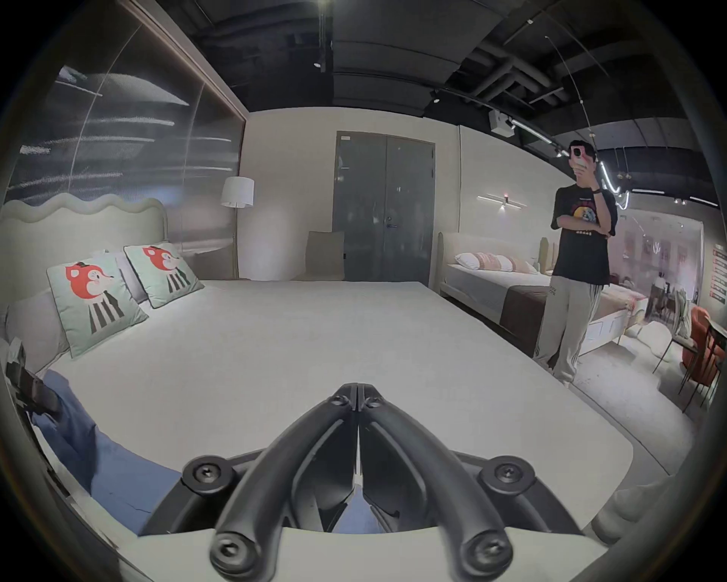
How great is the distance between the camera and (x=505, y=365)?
48.8 centimetres

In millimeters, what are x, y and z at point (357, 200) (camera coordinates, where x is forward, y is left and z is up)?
(2739, 82, 1235)

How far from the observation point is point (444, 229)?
2971mm

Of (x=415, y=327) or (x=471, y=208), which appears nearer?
(x=415, y=327)

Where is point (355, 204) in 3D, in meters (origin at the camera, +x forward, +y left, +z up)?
(2.751, 0.107, 1.177)

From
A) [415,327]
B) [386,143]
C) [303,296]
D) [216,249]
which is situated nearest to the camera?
[415,327]

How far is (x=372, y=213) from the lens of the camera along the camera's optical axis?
2.81 metres

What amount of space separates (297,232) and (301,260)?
0.39 meters

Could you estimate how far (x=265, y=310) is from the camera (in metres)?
0.82

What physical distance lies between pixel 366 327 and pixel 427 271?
8.600 feet

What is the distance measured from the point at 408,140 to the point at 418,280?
2.09 meters

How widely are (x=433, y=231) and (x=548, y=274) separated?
8.186 ft

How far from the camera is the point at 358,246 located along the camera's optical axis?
114.32 inches

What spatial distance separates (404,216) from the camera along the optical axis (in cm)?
286.7

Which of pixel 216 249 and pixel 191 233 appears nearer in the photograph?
pixel 191 233

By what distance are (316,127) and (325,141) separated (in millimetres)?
266

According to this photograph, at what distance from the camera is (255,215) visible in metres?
2.60

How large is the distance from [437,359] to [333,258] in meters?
1.63

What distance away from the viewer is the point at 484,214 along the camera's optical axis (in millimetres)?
2944

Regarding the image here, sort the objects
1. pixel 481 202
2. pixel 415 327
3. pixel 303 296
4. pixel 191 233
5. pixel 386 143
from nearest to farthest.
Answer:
pixel 415 327 → pixel 303 296 → pixel 191 233 → pixel 386 143 → pixel 481 202

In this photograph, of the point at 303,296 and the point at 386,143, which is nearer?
the point at 303,296

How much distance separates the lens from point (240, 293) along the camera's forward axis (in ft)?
3.34

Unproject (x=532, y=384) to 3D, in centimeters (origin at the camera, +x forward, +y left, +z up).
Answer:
(39.3, -41.8, -22.9)
